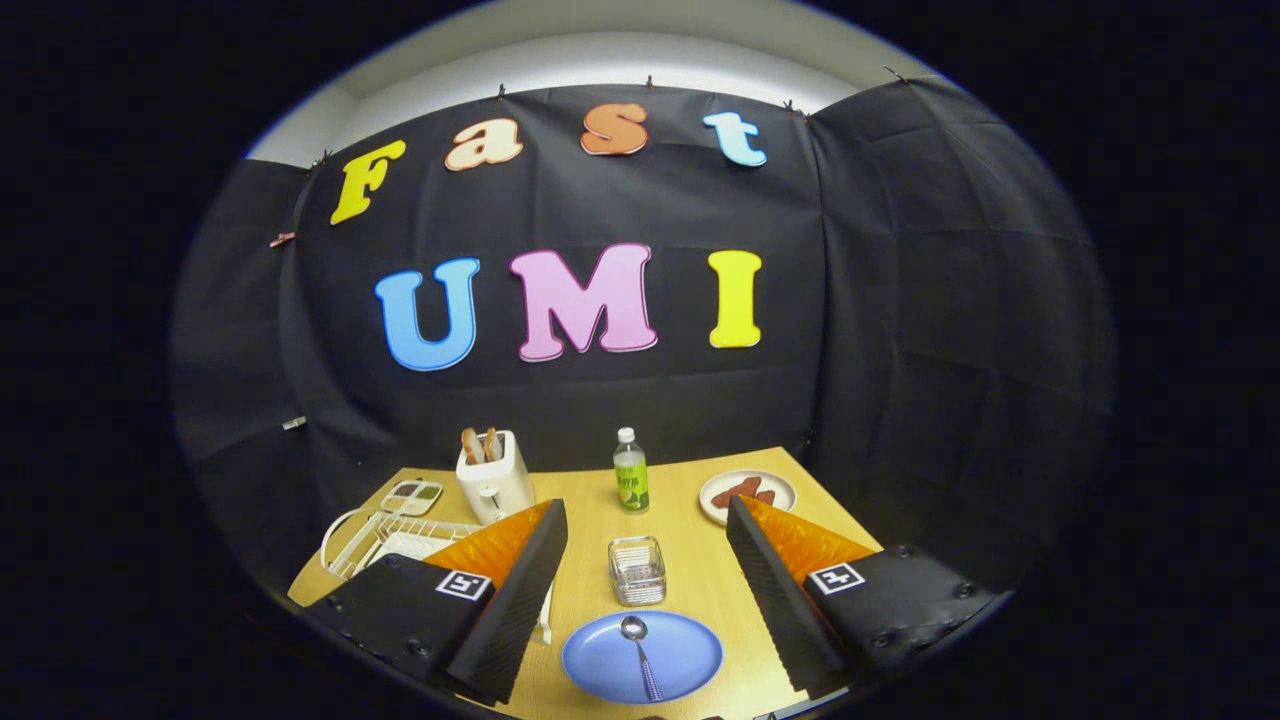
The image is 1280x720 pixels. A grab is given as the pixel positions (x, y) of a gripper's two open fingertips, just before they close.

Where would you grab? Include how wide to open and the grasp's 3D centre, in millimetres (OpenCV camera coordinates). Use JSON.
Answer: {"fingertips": [[607, 572], [666, 564]], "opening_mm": 90, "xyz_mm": [-17, 331, 403]}

